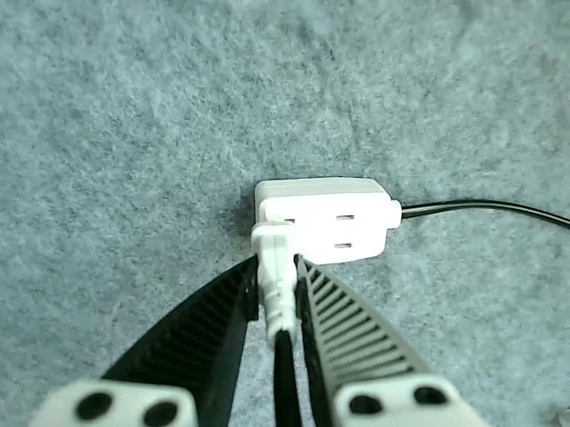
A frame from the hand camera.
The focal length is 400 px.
Q1. what's the real distance pixel (356, 236) to pixel (204, 287)
[cm] Reply in plain English.
A1. Approximately 5.9 cm.

Q2. What's the z-distance of pixel (356, 236) from the camera? [cm] Reply in plain English.
A2. Maybe 14.6 cm.

Q3. I'd like the distance from the camera to pixel (476, 310). [cm] Reply in plain English.
A3. About 20.0 cm.

Q4. I want the depth gap: how far behind pixel (441, 86) is pixel (507, 271)? [cm] Reply in plain English.
A4. Close to 4.2 cm.

Q5. Say the depth of pixel (204, 287). [cm] Reply in plain English.
A5. About 11.5 cm from the camera.

Q6. Work out whether pixel (451, 27) or pixel (451, 173) is the more distant one. Reply in plain English.
A6. pixel (451, 173)

Q7. Calculate the distance from pixel (476, 310) to pixel (451, 173). [cm] Reply in plain English.
A7. 7.8 cm or so.

